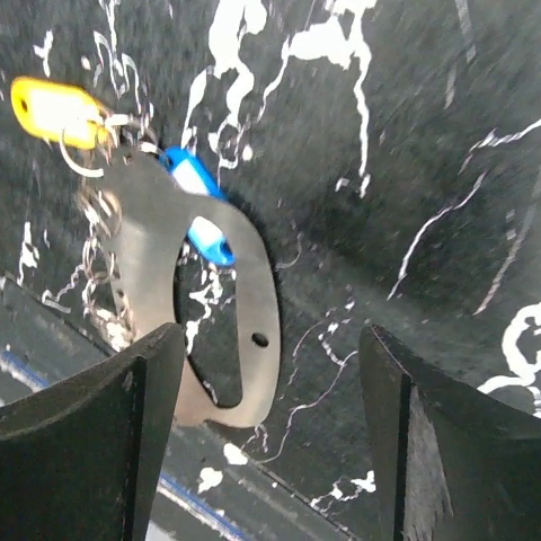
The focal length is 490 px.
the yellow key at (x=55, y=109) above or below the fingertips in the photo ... Above.
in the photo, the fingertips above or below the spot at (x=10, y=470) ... Above.
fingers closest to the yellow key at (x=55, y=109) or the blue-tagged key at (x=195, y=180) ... The blue-tagged key.
